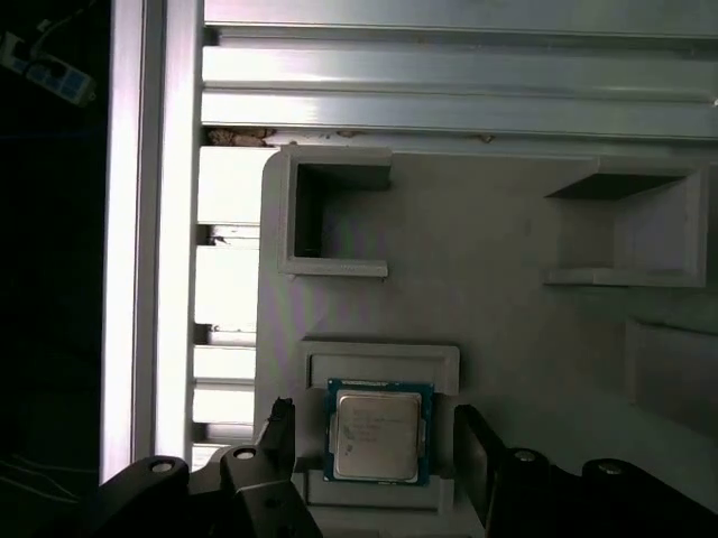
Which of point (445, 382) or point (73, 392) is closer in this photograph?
point (445, 382)

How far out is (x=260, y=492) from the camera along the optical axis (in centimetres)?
9.1

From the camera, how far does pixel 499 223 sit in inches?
6.62

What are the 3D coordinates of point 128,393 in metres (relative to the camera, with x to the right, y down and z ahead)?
(-0.092, 0.047, 0.177)

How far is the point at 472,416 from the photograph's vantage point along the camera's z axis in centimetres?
14.0

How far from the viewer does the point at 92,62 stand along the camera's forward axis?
1.012 meters

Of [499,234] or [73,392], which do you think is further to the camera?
[73,392]

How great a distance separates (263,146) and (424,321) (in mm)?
96

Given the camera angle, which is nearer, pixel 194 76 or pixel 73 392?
pixel 194 76

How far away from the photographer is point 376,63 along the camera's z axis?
0.579ft

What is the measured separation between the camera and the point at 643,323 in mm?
165

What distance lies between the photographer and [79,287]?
3.343 feet

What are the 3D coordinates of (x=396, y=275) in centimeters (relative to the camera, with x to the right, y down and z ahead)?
(1.5, -0.1, 16.9)

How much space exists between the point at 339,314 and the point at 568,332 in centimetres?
8.7

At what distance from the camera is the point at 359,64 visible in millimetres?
177

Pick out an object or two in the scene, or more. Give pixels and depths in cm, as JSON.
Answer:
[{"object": "cpu", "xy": [378, 430], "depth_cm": 15.6}]

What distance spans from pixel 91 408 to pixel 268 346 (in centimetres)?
107.6

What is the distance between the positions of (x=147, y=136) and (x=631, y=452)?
22.7 centimetres
